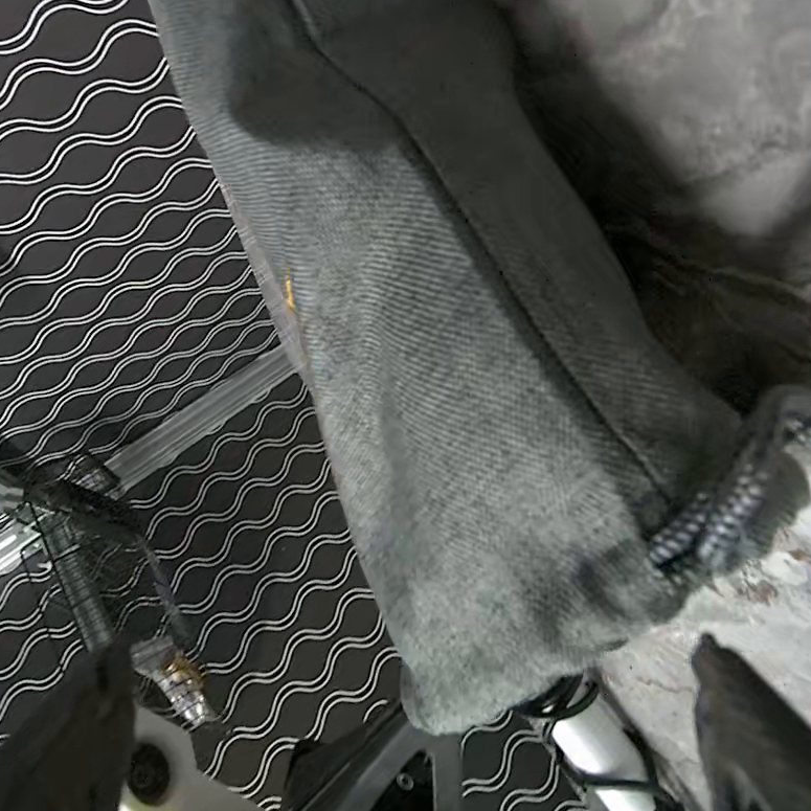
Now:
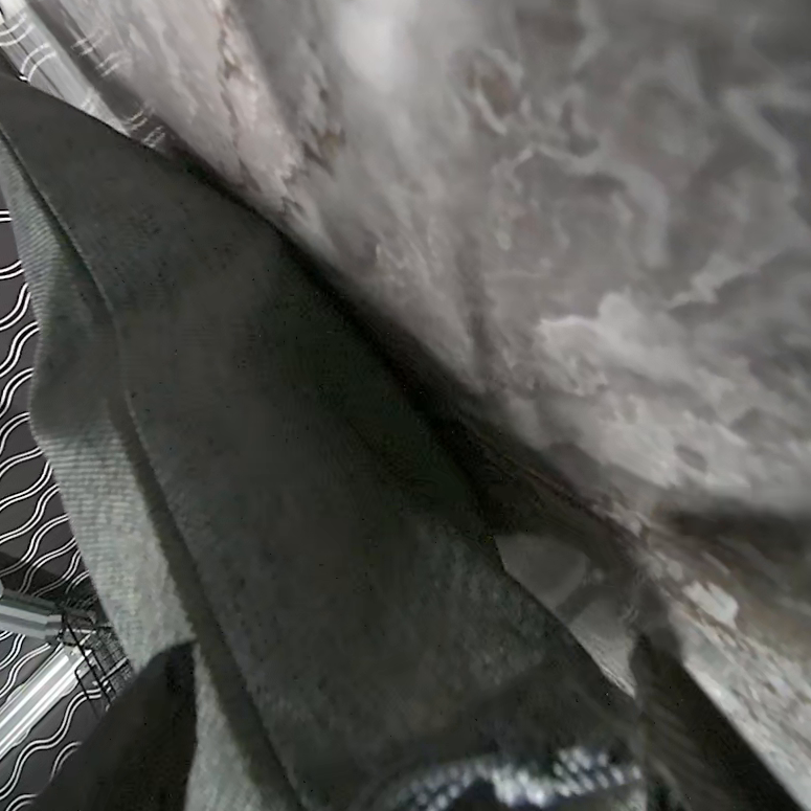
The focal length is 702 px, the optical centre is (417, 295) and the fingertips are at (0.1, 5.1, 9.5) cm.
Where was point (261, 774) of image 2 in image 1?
[587, 424]
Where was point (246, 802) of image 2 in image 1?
[571, 446]
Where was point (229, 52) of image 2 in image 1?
out of view
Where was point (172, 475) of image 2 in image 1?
[458, 185]
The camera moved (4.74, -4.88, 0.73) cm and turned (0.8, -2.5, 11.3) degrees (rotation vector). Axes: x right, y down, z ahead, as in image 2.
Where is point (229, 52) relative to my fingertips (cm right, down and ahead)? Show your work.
In image 1: out of view, so can't triangulate
Depth ~ 10.5 cm
Right of the camera ~ -2.8 cm
Down from the camera ~ -3.4 cm
Offset = (right, down, depth) - fingertips = (-2.8, -3.4, 10.5) - (0.1, 5.1, 9.5) = (-2.9, -8.5, 1.0) cm
Between the fingers? no
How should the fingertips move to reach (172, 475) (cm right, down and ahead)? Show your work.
In image 1: (458, 185)
Lens distortion: small
Without the rotation = (458, 185) rotated by (-0.8, 2.5, -11.3) degrees = (467, 186)
Shift in x = 467 - 172 = 295 px
Pixels from centre = 467 - 417 = 50 px
Depth = (focal length * move right - pixels from centre * move ahead) / shift = (702 * 4.74 - 50 * 0.73) / 295 = (3327.48 - 36.5) / 295 = 3290.98 / 295 = 11.2 cm
Right of the camera ~ -3.9 cm
Down from the camera ~ 2.7 cm
Offset = (right, down, depth) - fingertips = (-3.9, 2.7, 11.2) - (0.1, 5.1, 9.5) = (-4.0, -2.4, 1.7) cm
Between the fingers? no
